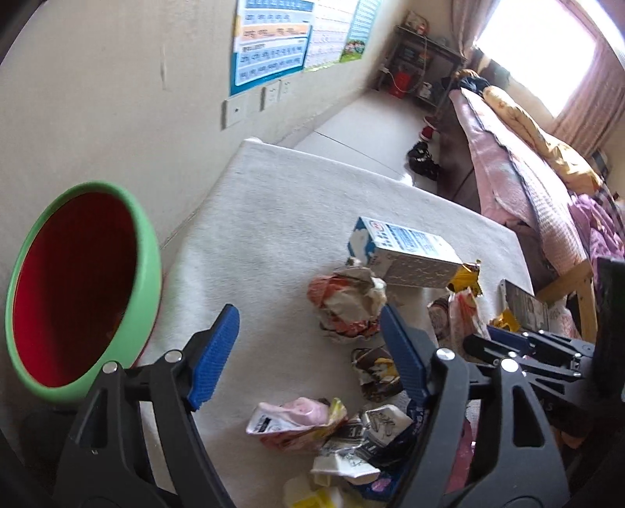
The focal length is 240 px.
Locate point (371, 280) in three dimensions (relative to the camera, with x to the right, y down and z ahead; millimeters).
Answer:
(43, 24, 164)

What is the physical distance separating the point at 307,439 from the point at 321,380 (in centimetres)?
6.4

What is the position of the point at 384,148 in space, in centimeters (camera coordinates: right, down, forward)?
(42.5, -55.7, 125.4)

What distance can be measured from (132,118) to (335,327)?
0.463 meters

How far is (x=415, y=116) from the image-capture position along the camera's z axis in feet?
5.607

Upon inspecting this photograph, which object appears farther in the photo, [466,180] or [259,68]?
[466,180]

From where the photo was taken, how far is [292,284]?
219 mm

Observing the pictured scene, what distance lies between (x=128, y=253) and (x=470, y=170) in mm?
996

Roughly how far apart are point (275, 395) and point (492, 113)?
1666 millimetres

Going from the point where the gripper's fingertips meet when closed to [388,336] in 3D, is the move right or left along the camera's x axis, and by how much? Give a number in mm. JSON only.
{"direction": "right", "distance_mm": 36}

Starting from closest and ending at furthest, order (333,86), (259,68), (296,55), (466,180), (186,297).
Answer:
(186,297)
(259,68)
(296,55)
(466,180)
(333,86)

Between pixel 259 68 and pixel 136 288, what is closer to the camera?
pixel 136 288

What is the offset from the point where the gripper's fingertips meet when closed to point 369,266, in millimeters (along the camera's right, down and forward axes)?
(48, -18, 61)

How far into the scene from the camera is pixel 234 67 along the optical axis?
0.449m

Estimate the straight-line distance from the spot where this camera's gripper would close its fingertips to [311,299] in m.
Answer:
0.042

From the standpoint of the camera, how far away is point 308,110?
3.291 ft

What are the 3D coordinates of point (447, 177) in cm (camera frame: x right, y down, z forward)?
(65.0, -32.4, 97.8)

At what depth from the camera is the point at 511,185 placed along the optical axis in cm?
44.3

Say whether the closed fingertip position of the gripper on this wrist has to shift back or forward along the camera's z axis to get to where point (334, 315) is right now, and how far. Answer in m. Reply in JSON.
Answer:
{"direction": "forward", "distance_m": 0.039}

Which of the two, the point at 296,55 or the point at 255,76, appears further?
the point at 296,55

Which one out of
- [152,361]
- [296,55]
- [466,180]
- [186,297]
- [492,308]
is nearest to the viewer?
[152,361]

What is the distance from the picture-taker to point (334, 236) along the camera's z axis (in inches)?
10.17

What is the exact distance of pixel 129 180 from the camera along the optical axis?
37.0 centimetres

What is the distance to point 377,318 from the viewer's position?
0.165 metres

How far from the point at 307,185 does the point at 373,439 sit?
272 mm

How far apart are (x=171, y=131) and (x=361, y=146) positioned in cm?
102.1
